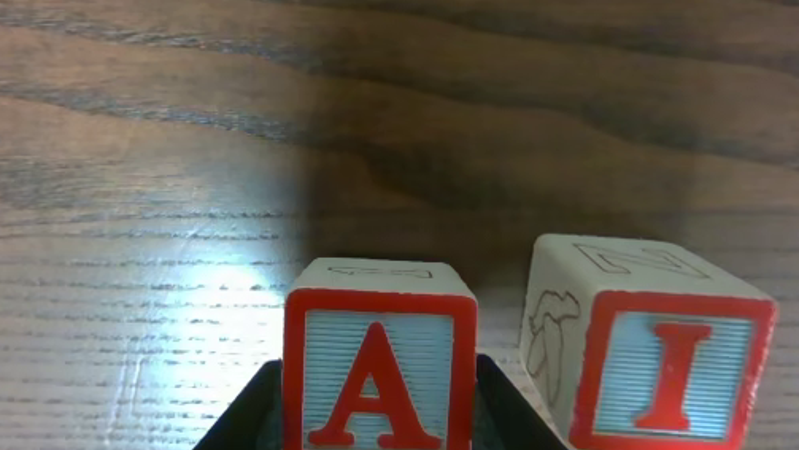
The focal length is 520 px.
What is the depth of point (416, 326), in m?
0.081
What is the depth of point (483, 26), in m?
0.099
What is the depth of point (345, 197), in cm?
10.8
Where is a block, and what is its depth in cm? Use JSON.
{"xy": [378, 382], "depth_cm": 8.2}
